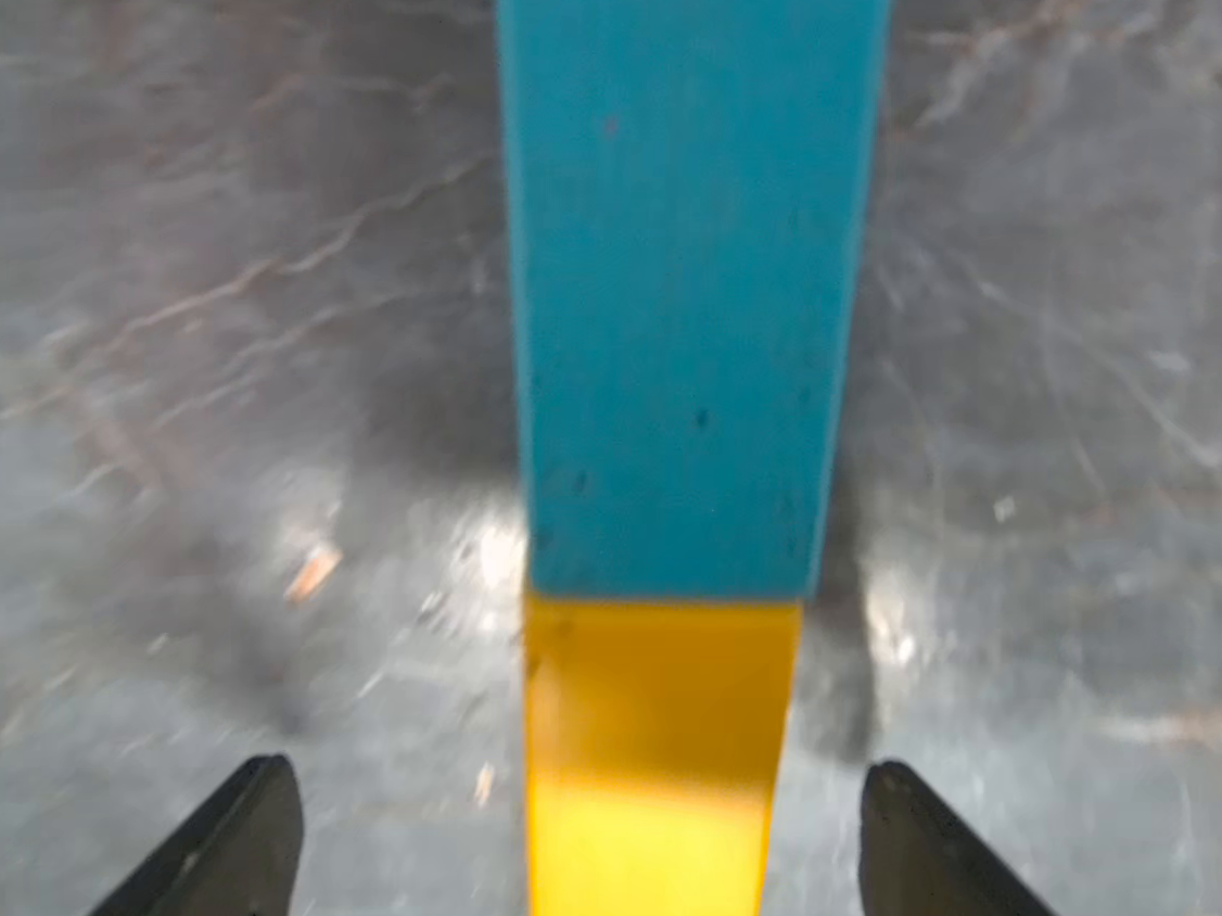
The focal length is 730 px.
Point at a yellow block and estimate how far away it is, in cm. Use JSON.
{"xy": [659, 689], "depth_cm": 7.6}
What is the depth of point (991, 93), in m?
0.068
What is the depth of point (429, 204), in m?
0.074
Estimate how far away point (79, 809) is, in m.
0.109
